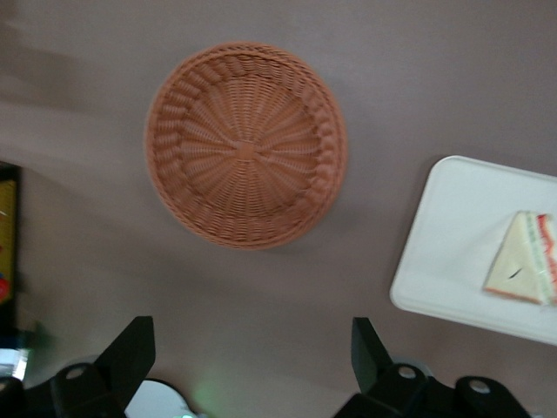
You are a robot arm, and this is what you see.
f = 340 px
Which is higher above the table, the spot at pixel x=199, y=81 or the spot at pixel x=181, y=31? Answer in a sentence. The one that's higher is the spot at pixel x=199, y=81.
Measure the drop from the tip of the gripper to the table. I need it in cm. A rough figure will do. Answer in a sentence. The fingertips are 39 cm off the table.
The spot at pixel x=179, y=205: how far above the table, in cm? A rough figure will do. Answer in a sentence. Measured up from the table, the spot at pixel x=179, y=205 is at 4 cm.
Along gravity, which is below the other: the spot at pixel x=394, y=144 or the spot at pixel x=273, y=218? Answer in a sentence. The one that's lower is the spot at pixel x=394, y=144.
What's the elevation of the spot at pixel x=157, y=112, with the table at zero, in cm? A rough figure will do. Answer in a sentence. The spot at pixel x=157, y=112 is 5 cm above the table.
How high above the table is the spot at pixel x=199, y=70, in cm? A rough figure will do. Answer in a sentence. Relative to the table, the height of the spot at pixel x=199, y=70 is 4 cm.
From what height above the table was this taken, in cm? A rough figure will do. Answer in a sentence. The camera is 54 cm above the table.
